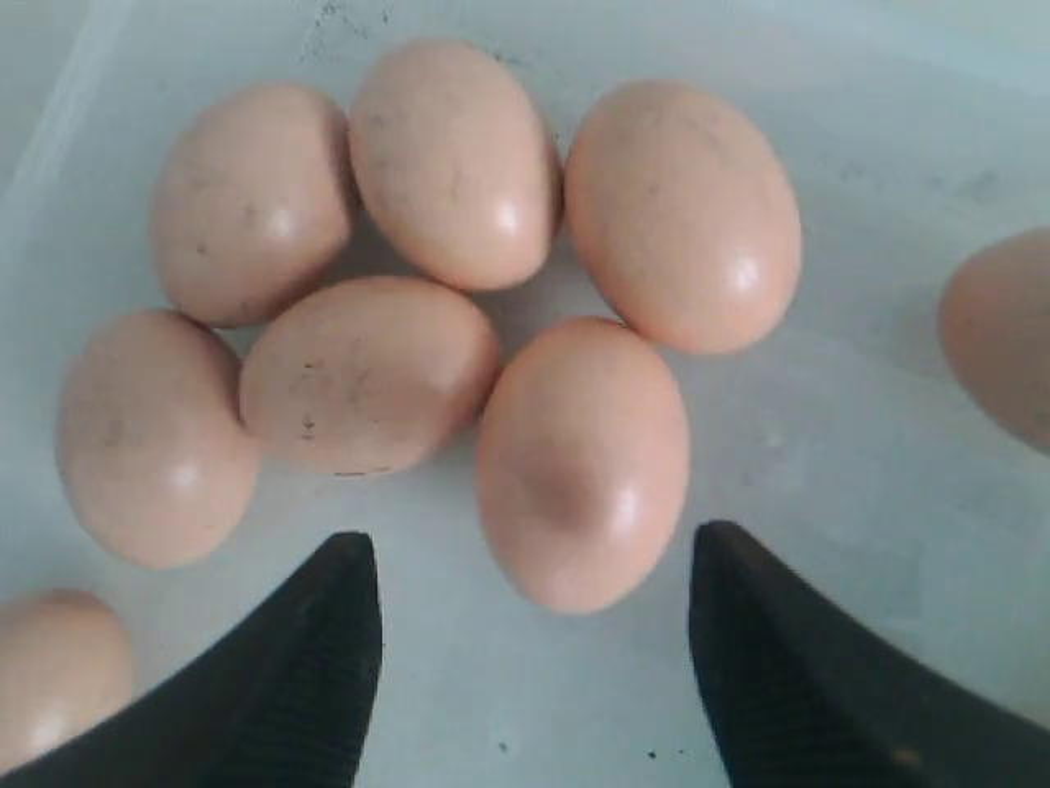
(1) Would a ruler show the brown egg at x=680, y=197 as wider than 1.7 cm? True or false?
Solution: true
